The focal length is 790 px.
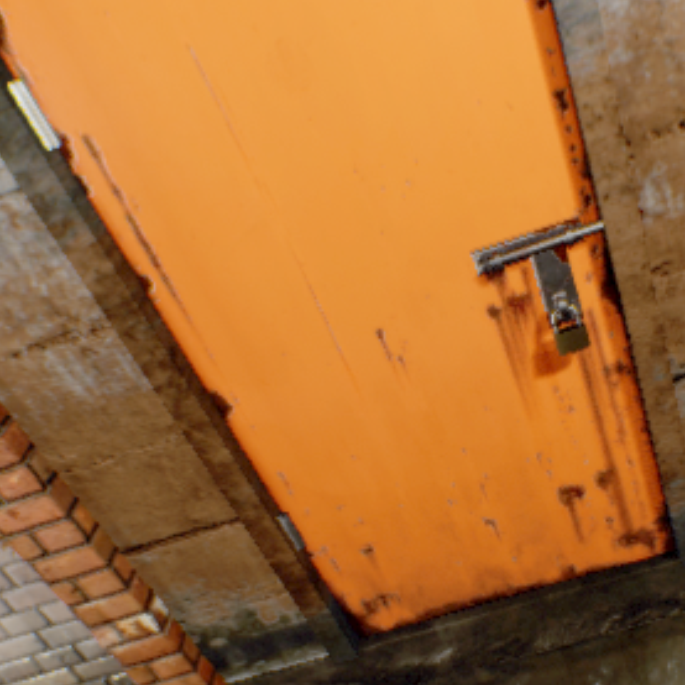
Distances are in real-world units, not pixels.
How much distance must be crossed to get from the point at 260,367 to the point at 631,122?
3.49ft

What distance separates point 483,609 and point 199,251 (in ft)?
4.54

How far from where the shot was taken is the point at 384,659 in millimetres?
2524

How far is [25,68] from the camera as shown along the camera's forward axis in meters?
1.84

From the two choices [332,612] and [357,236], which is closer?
[357,236]

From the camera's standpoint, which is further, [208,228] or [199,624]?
[199,624]

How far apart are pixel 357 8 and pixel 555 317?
784 millimetres

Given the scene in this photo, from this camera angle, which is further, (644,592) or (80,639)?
(80,639)

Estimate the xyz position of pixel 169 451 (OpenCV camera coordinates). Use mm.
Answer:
(-449, 307, 2218)

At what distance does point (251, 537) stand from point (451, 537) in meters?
0.59

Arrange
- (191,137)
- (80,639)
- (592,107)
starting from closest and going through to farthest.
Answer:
(592,107) → (191,137) → (80,639)

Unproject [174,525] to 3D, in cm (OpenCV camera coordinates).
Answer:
(-47, 54, 234)

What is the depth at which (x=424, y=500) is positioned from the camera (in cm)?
226

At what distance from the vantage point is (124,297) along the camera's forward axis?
1994mm

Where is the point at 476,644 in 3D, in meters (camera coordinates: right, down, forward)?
(0.44, 1.00, 2.47)

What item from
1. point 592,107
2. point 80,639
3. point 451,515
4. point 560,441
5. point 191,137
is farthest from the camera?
point 80,639

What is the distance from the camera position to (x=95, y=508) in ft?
7.63

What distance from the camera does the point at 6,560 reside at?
8.36 ft

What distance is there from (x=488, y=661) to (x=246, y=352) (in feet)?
4.35

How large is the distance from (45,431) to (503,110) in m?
1.41

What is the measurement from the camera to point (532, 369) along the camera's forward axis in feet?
6.71

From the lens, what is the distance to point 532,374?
80.7 inches

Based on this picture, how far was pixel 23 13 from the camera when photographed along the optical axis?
1799 millimetres
